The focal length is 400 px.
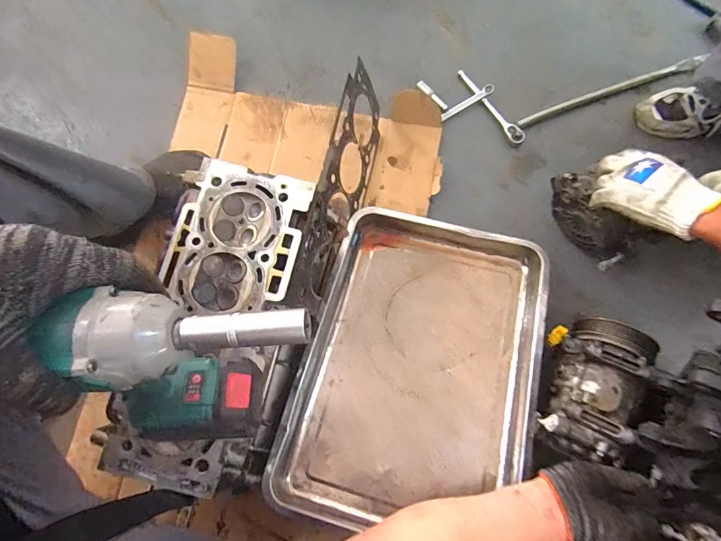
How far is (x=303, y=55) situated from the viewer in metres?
0.83

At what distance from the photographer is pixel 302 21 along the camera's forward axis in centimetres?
90.4

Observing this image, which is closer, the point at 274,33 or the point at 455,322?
the point at 455,322

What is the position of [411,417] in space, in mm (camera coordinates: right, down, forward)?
(80, 230, 621)

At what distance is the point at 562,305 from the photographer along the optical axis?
77.2cm

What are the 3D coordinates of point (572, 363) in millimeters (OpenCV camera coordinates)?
(321, 141, 598)

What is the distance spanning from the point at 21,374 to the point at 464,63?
0.89m

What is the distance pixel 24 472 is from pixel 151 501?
14.1 centimetres

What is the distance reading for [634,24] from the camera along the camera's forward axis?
846mm

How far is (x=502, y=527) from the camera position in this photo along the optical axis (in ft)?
1.24

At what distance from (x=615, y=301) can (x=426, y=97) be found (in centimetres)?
52.3

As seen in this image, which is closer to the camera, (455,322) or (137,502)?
(137,502)

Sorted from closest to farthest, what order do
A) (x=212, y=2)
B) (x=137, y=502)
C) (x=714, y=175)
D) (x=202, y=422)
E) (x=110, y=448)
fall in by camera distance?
1. (x=202, y=422)
2. (x=137, y=502)
3. (x=110, y=448)
4. (x=714, y=175)
5. (x=212, y=2)

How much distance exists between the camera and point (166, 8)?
84.6cm

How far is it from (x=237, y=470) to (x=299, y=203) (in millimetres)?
384

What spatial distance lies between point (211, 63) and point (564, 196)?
71.3 cm

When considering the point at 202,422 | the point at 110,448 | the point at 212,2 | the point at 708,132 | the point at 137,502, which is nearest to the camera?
the point at 202,422

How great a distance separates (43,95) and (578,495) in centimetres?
118.3

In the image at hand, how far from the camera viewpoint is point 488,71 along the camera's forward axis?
82.9 centimetres

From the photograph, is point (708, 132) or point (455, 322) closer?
point (455, 322)

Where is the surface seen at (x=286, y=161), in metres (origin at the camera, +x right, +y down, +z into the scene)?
(-0.148, -0.219, 0.799)

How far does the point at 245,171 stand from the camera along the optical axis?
0.59 metres

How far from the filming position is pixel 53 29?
2.744ft
